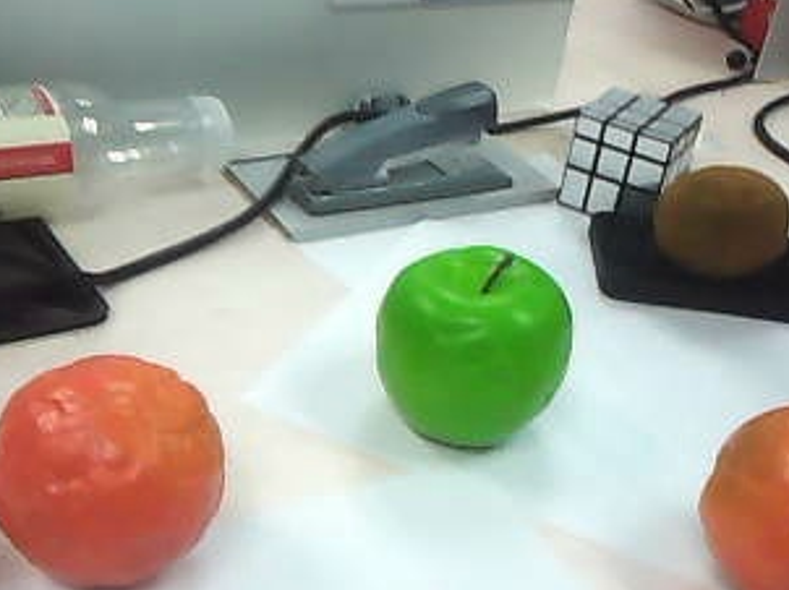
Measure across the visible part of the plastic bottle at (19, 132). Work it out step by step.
Real size ≈ 6.2 cm
Edge pixels: (16, 83), (25, 216)
Size in the image = √((25 − 16)² + (216 − 83)²) = 133 px
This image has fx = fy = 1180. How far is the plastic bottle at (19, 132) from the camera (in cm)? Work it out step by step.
Depth = focal length × real size ÷ size in the image = 1180 × 6.2 ÷ 133 = 55.0 cm
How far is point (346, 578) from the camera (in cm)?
41.9
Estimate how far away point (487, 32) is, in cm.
74.1
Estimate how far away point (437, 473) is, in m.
0.473
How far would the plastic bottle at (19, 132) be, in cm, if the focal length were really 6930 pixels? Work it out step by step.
Depth = focal length × real size ÷ size in the image = 6930 × 6.2 ÷ 133 = 323.1 cm
